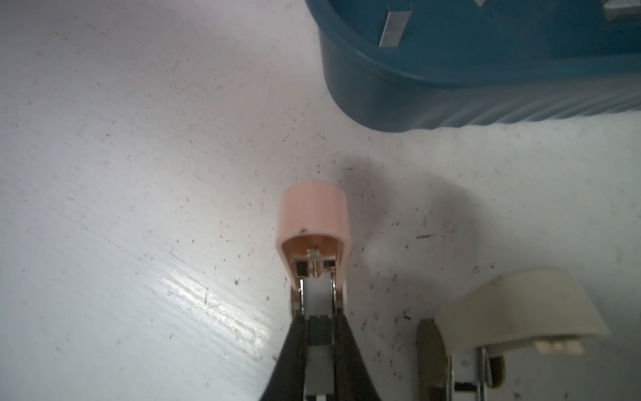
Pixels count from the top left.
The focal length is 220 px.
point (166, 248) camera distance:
13 cm
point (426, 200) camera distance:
13 cm
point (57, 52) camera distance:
15 cm
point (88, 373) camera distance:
12 cm
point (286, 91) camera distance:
14 cm
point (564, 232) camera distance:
13 cm
